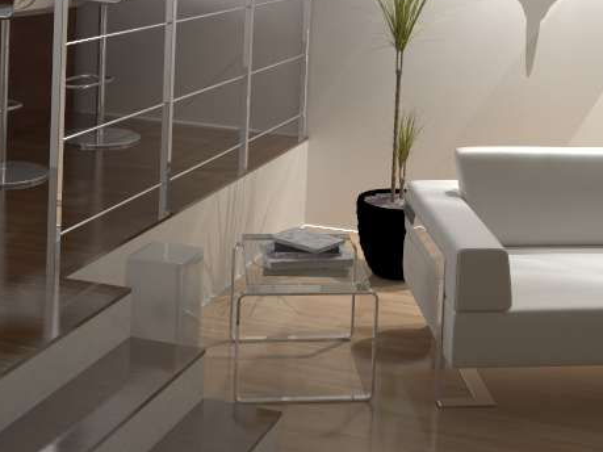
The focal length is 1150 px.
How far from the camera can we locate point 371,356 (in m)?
4.39

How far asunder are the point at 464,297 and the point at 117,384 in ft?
3.59

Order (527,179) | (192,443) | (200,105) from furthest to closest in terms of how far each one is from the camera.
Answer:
(200,105) > (527,179) > (192,443)

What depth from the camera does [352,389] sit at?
4.13 metres

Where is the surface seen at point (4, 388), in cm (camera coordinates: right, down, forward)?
(-73, 38, 310)

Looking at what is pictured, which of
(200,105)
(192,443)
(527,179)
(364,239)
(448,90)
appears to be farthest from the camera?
(200,105)

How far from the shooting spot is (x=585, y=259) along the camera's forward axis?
422cm

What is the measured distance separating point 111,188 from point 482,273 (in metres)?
1.72

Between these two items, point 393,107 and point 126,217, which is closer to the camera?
point 126,217

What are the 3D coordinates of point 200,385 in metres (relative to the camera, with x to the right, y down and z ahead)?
(-0.29, 0.46, 3.64)

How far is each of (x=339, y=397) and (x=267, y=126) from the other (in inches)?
84.8

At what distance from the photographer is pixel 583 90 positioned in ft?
17.4

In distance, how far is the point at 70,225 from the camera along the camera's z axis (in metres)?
4.28

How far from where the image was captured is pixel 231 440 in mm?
3422

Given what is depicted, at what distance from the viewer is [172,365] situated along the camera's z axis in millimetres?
3511

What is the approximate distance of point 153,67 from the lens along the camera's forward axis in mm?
6029

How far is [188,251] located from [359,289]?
575 millimetres

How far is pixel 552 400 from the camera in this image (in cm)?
407

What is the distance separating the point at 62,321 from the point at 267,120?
265 centimetres

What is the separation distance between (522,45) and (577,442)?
7.11ft

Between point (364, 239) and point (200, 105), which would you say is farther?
point (200, 105)

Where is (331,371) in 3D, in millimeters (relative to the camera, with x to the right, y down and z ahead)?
(112, 494, 4263)

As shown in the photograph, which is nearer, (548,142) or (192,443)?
(192,443)
